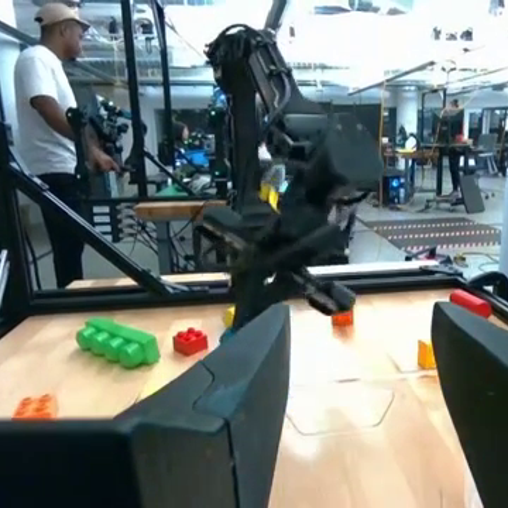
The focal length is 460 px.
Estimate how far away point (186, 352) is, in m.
0.605
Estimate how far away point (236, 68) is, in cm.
65.1
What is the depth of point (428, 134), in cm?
527.6
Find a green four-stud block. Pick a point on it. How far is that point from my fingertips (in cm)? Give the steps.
Where the fingertips would meet: pixel (362, 332), depth ≈ 10.9 cm
Green four-stud block: pixel (110, 339), depth ≈ 60.1 cm
Forward = object depth - fingertip depth = 60.1 - 10.9 = 49.2 cm
Right of the fingertips ≈ -28.4 cm
Down from the fingertips ≈ 9.3 cm
Straight-line distance = √(forward² + right² + down²) = √(49.2² + (-28.4)² + 9.3²) = 57.6 cm
